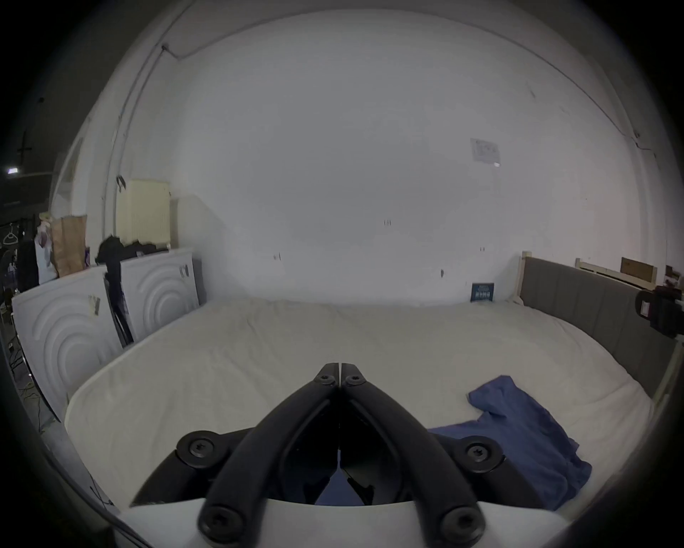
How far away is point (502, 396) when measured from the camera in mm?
344

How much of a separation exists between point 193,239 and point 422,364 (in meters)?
1.579

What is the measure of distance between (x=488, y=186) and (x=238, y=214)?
5.173 feet

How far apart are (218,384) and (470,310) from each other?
3.759ft

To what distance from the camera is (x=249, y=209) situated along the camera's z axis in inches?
44.48

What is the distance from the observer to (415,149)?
973 millimetres

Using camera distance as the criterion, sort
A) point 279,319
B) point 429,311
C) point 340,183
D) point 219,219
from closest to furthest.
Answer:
point 279,319 → point 429,311 → point 340,183 → point 219,219

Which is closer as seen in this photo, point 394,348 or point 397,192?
point 394,348

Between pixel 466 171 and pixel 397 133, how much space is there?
1.536 feet

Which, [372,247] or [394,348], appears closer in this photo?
[394,348]

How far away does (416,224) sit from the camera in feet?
3.480

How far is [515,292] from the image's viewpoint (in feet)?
3.363

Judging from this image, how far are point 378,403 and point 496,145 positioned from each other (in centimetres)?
157.0

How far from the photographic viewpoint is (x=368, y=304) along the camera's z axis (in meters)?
1.170

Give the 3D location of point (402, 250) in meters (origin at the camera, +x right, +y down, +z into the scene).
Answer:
(0.332, -0.139, 1.096)

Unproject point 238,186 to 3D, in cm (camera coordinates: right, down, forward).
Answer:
(-65.8, -56.7, 110.6)

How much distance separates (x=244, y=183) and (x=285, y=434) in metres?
1.360

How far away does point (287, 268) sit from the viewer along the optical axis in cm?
117.6

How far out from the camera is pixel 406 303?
1151 millimetres

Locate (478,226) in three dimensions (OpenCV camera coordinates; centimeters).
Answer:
(81.8, -29.1, 102.3)

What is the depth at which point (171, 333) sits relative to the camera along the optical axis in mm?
642

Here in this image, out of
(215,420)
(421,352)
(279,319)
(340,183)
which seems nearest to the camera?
(215,420)

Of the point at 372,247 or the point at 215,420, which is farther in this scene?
the point at 372,247
